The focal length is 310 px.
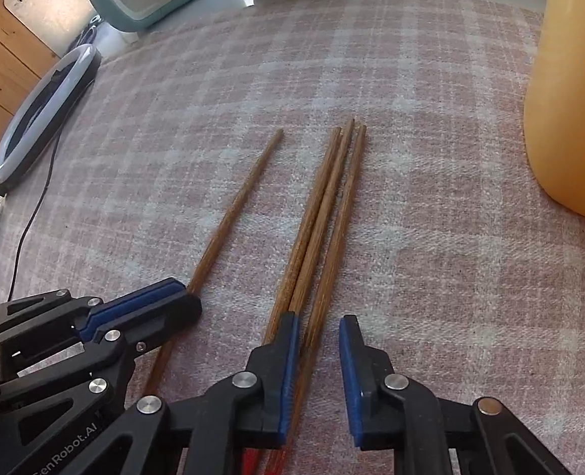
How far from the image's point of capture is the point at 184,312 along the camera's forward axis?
0.457ft

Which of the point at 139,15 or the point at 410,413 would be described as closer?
the point at 410,413

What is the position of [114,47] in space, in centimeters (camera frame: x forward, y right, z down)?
(33.0, -26.4, -27.3)

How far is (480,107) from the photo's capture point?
139mm

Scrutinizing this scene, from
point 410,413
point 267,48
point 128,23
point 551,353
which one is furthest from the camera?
point 128,23

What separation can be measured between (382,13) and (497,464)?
10.58 inches

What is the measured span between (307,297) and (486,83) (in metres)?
0.16

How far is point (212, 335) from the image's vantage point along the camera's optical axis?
144 mm

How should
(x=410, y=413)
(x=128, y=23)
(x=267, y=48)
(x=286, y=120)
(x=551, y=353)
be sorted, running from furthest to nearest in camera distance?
(x=128, y=23), (x=267, y=48), (x=286, y=120), (x=551, y=353), (x=410, y=413)

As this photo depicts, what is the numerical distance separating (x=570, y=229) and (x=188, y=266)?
0.656 feet

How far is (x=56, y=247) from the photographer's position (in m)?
0.21

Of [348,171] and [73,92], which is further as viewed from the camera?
[73,92]

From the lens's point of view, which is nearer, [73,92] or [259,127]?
[259,127]

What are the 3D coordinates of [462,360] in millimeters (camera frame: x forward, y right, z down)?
(106, 69, 51)

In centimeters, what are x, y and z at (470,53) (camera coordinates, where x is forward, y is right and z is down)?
(15.3, 11.5, -12.4)

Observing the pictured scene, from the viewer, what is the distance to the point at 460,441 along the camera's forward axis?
59mm

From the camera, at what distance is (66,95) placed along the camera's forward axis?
0.28 meters

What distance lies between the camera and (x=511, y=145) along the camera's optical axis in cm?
12.8

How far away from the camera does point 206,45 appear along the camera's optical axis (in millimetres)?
236

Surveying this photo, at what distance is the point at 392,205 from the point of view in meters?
0.14

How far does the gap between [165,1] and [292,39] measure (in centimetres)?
23.9

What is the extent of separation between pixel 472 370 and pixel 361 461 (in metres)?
0.06

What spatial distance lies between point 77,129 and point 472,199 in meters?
0.37
